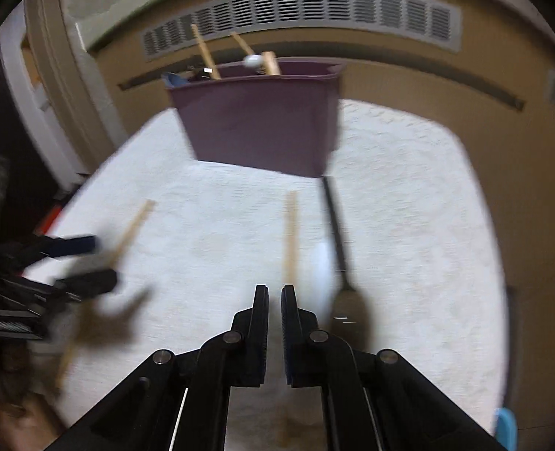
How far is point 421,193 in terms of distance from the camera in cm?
19.0

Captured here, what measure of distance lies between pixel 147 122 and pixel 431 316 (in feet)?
2.162

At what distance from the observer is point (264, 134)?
20.3 cm

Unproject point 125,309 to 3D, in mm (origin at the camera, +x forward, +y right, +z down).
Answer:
(151, -127, 69)

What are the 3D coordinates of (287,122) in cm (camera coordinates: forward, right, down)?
(18.4, 0.9, -8.9)

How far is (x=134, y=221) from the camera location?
216 mm

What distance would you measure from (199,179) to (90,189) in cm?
23.0

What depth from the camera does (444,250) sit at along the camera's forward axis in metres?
0.150

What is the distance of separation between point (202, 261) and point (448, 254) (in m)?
0.200

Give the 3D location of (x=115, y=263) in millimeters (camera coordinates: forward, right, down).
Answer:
(182, -160, 37)

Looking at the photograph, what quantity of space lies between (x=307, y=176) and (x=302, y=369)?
7.25 inches

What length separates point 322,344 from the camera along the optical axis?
71mm

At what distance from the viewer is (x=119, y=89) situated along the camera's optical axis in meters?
0.408

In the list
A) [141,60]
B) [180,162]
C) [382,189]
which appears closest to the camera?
[382,189]

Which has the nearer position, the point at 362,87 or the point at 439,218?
the point at 439,218

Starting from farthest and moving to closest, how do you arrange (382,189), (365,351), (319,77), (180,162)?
(180,162), (382,189), (319,77), (365,351)

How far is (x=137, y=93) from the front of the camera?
0.412 m

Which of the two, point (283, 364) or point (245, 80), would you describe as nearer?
point (283, 364)

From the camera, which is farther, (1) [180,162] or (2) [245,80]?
(1) [180,162]

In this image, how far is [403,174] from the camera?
0.685 ft

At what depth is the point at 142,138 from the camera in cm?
35.9

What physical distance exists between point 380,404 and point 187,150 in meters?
0.331

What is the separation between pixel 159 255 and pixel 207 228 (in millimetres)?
51
